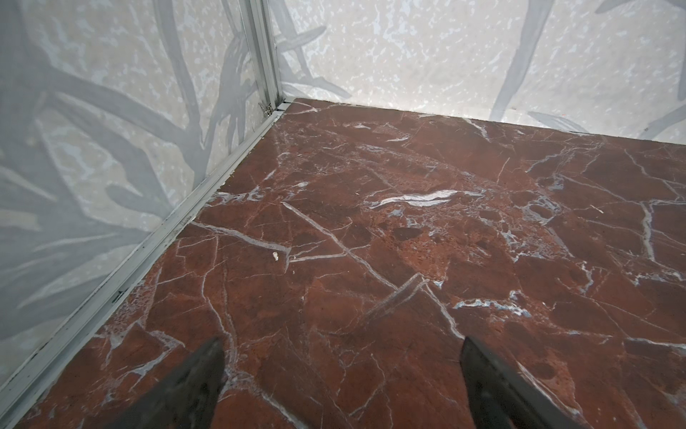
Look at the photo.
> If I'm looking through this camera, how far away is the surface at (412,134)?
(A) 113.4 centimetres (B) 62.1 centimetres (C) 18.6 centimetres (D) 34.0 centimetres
(D)
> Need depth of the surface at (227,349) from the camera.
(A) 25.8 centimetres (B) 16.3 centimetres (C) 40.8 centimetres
(B)
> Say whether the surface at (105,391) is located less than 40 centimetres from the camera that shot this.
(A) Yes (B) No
(A)
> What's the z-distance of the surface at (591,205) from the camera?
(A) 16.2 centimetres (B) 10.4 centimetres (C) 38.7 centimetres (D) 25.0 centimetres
(D)
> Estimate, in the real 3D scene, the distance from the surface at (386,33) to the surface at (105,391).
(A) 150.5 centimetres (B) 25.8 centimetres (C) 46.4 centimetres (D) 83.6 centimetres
(C)
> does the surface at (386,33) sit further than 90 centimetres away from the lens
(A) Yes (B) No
(B)
